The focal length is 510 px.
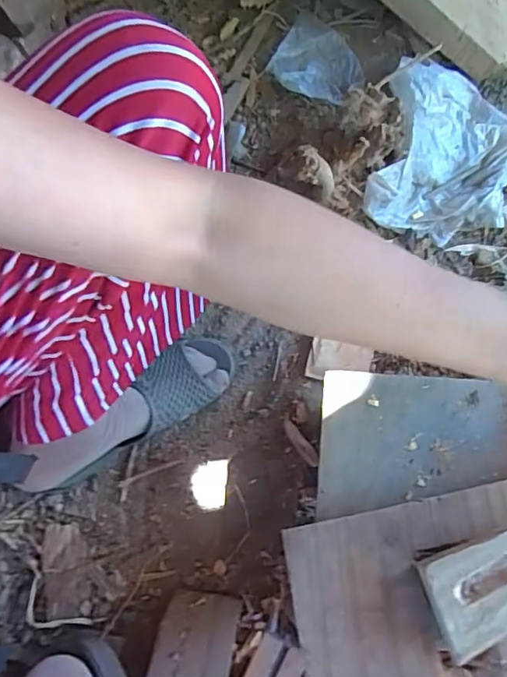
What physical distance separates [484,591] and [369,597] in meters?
0.090

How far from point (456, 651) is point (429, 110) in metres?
0.622

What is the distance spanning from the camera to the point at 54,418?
0.516 m

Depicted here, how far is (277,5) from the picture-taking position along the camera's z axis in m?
0.750

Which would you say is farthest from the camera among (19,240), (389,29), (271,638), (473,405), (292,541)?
(389,29)

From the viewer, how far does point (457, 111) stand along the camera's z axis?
2.204 ft

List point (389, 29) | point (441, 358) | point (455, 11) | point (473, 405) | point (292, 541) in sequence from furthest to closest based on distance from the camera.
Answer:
1. point (389, 29)
2. point (455, 11)
3. point (473, 405)
4. point (292, 541)
5. point (441, 358)

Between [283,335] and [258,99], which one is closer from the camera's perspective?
[283,335]

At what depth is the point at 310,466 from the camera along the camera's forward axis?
0.592m

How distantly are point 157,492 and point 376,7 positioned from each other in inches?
29.25

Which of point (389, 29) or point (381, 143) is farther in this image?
point (389, 29)

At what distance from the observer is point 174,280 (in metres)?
0.292

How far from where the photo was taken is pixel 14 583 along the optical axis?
1.979 feet

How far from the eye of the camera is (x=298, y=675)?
536mm

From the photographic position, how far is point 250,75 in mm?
734

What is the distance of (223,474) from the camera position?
0.616m

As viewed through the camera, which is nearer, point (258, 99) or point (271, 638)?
point (271, 638)

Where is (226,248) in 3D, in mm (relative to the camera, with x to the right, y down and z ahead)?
(-11, -48, 268)

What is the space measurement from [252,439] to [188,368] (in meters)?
0.114

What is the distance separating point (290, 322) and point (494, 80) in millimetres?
640

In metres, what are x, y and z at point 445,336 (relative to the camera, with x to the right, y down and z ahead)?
(0.111, -0.002, 0.277)

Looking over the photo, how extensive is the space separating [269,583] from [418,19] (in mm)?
721

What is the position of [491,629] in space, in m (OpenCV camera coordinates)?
(0.171, 0.204, 0.352)
